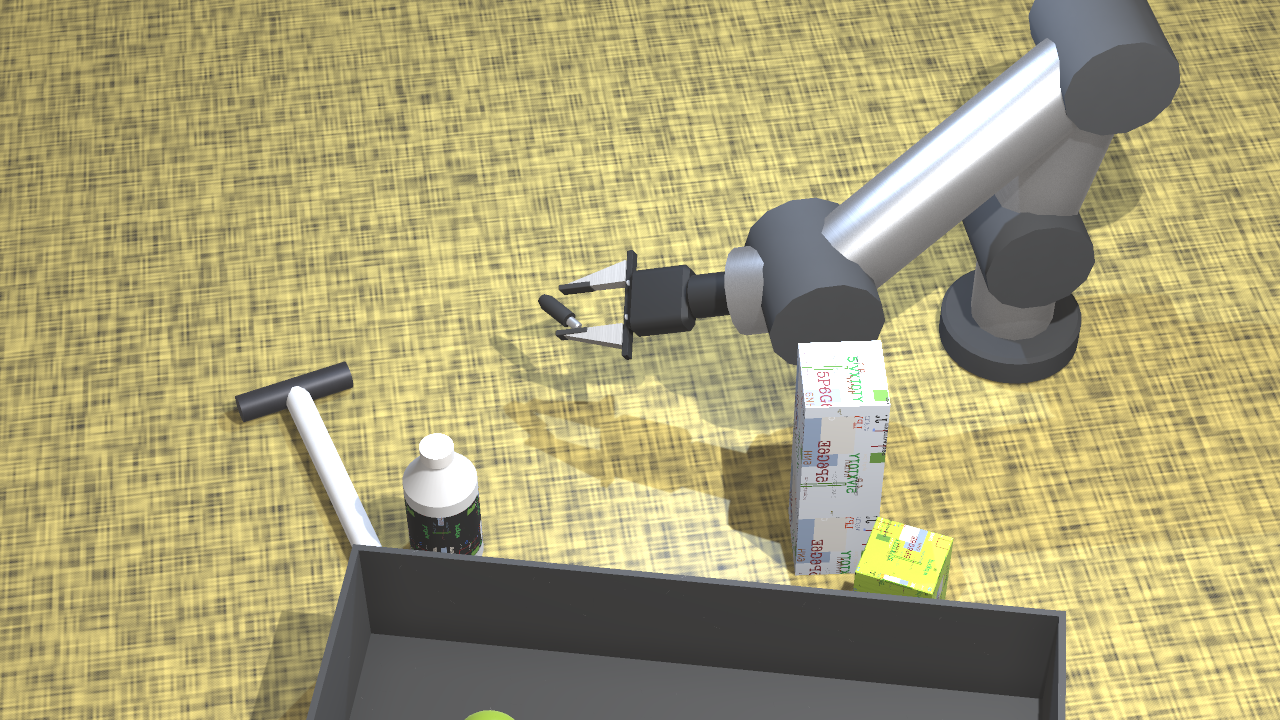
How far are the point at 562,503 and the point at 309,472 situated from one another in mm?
241

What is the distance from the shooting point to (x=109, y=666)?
209.6 cm

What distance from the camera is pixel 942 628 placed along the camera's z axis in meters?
2.006

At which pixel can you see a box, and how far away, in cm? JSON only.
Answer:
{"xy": [837, 453], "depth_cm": 203.7}

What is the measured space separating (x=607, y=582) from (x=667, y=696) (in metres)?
0.124

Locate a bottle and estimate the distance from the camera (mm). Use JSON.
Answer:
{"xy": [442, 500], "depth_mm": 2087}

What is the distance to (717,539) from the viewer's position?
2.187m

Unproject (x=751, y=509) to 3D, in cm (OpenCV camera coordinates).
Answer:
(10.3, 13.8, 221.1)

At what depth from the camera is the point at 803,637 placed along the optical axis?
2.039m

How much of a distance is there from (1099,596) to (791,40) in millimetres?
818

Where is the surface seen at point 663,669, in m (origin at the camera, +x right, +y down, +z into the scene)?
(0.020, 0.269, 2.085)

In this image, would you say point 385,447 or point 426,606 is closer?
point 426,606

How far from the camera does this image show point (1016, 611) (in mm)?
1978

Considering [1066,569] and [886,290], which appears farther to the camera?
[886,290]

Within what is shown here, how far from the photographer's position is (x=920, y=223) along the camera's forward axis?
82.40 inches

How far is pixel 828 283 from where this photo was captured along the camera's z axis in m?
2.066

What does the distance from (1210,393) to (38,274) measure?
3.844 ft

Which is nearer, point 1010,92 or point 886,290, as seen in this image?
point 1010,92

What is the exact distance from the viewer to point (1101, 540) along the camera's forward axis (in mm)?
2183
